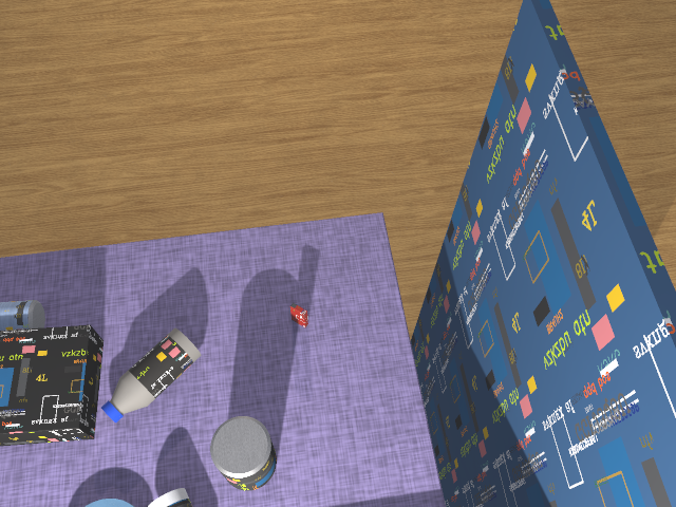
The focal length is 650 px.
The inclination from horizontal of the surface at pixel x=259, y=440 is 0 degrees.
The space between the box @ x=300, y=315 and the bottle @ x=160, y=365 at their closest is 14.2 centimetres.
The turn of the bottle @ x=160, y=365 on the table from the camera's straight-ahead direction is 40 degrees.
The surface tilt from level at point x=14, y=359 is 0 degrees.
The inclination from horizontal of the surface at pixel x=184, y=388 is 0 degrees.
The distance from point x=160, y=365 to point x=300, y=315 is 20.7 centimetres.
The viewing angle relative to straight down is 28 degrees.
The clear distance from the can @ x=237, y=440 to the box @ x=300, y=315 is 17.2 centimetres.
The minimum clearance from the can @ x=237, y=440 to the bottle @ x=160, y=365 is 11.6 centimetres.
